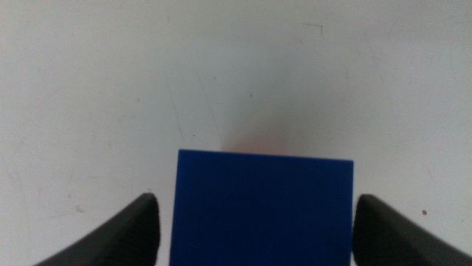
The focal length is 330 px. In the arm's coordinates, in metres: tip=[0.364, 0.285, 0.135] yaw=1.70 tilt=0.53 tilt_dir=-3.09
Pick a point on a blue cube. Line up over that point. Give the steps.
Blue cube: at (262, 210)
Going straight down, the gripper lands at: (251, 224)
Gap right in the picture ≈ 0.003 m
Gap up in the picture ≈ 0.006 m
Picture right, in the arm's axes = (cos(yaw), sin(yaw)) = (cos(1.70), sin(1.70)) = (-0.129, 0.992)
Picture up, in the arm's axes = (-sin(yaw), cos(yaw)) = (-0.992, -0.129)
Move = gap right × picture right + gap up × picture up = 0.003 × (-0.129, 0.992) + 0.006 × (-0.992, -0.129) = (-0.006, 0.002) m
New position = tip + move = (0.364, 0.285) + (-0.006, 0.002) = (0.358, 0.287) m
Length of the move = √((-0.006)² + 0.002²) = 0.006 m
Lined up before the move (within 0.02 m)? 0.006 < 0.02, so yes
